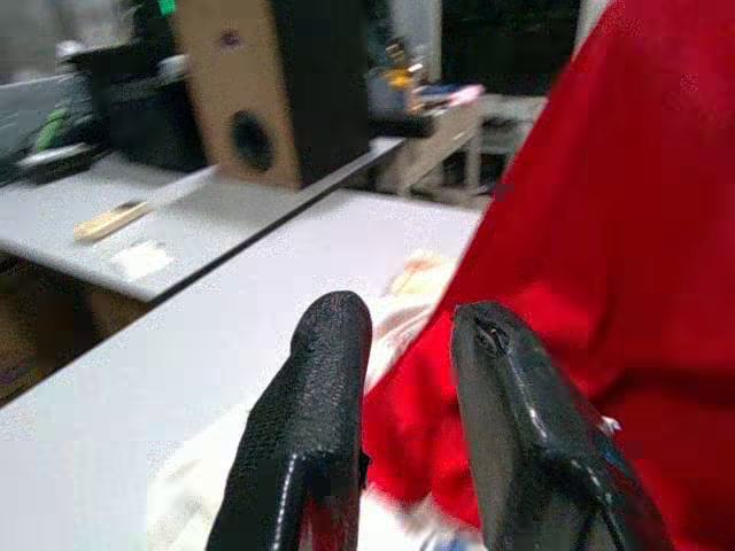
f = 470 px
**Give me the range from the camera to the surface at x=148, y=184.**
Approx. 93.4 centimetres.

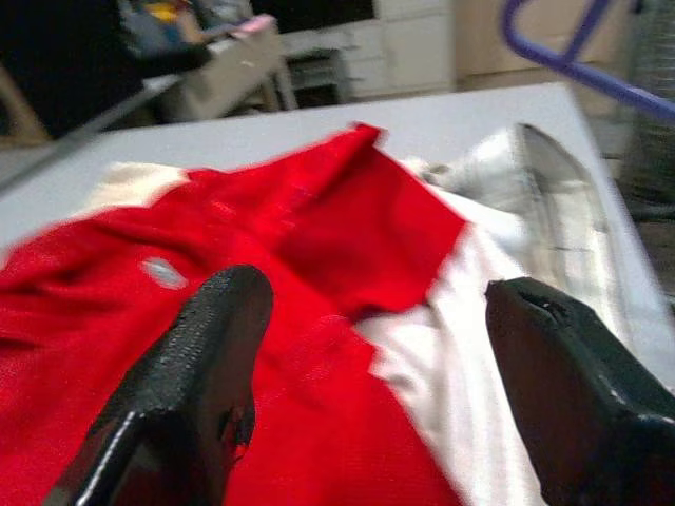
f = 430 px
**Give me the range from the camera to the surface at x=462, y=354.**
Approx. 16.6 centimetres.

